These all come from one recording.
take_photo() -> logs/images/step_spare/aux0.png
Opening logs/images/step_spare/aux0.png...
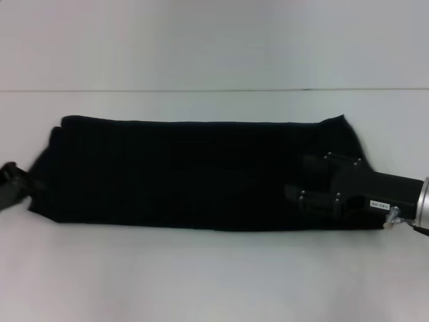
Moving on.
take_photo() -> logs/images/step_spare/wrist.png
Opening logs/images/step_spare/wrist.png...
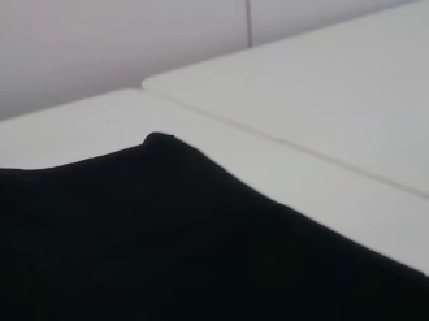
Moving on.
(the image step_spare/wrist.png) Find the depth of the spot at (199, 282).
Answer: 0.457 metres
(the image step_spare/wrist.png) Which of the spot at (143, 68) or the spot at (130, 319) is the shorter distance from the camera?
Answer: the spot at (130, 319)
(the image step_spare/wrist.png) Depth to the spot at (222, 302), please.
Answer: 0.437 metres
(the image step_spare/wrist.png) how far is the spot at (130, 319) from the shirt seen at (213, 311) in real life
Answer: 0.045 metres
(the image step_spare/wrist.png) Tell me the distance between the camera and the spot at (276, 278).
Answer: 0.456 metres
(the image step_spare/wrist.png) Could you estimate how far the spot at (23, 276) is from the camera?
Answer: 0.477 metres
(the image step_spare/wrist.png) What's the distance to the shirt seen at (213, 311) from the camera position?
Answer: 0.430 metres
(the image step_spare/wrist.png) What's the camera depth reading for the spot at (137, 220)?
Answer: 0.538 metres
